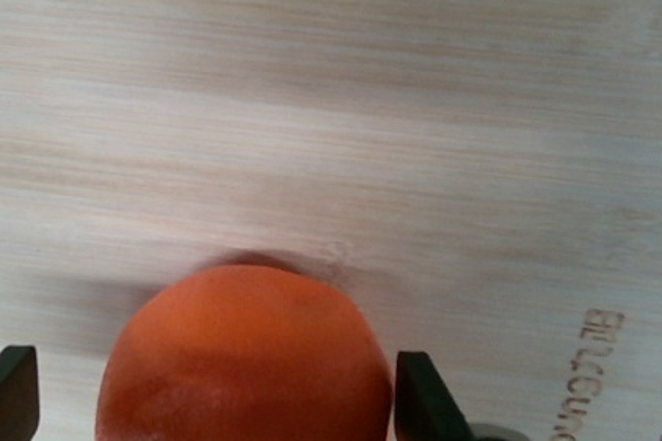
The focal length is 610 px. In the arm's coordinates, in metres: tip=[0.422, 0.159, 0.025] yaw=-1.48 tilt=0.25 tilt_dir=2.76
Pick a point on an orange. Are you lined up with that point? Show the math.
Orange: pixel (245, 397)
Spot straight below the gripper: (217, 384)
Offset right in the picture ≈ 0.012 m
Offset up in the picture ≈ 0.022 m, after correcting for the viewing angle (in raw pixels, the point is below the landing spot)
Picture right, in the arm's axes = (cos(yaw), sin(yaw)) = (cos(-1.48), sin(-1.48)) = (0.091, -0.996)
Picture up, in the arm's axes = (-sin(yaw), cos(yaw)) = (0.996, 0.091)
Move = offset right * picture right + offset up * picture up = 0.012 * (0.091, -0.996) + 0.022 * (0.996, 0.091) = (0.023, -0.010) m
Target = tip + move = (0.422, 0.159) + (0.023, -0.010) = (0.445, 0.149) m
Distance to move = sqrt(0.023^2 + (-0.010)^2) = 0.025 m
Lined up (within 0.02 m)? 0.025 >= 0.02, so no
